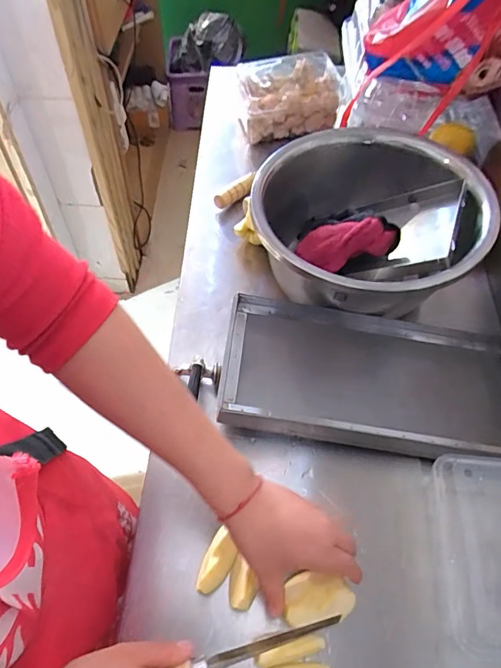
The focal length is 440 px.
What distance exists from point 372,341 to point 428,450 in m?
0.15

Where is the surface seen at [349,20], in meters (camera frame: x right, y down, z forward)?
(0.166, -0.542, 0.937)

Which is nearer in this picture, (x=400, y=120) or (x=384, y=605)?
(x=384, y=605)

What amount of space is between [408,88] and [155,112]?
140.7cm

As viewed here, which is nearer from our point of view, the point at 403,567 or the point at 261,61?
the point at 403,567

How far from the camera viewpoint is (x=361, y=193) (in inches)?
26.70

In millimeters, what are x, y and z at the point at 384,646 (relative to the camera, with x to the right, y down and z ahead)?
(125, 294, 384)

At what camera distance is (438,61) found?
690mm

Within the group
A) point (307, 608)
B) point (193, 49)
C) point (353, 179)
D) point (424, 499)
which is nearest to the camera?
point (307, 608)

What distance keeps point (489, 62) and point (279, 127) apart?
0.31m

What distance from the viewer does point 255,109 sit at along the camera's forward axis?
0.81 meters

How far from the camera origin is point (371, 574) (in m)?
0.42

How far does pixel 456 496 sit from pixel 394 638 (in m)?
0.16

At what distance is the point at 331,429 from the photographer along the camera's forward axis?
462 millimetres

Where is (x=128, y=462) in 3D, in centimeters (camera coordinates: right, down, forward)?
(-36.9, 39.6, 124.8)

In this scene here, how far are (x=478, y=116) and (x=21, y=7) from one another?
0.93 meters

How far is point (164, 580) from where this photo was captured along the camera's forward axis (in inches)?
15.84

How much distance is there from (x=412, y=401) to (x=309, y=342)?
14.0 centimetres

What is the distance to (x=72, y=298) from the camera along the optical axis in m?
0.31

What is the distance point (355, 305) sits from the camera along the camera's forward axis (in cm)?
54.9

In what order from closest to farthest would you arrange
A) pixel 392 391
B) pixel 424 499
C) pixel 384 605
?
pixel 384 605 → pixel 424 499 → pixel 392 391

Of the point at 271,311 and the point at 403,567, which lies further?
the point at 271,311

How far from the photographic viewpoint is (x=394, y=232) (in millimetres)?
578
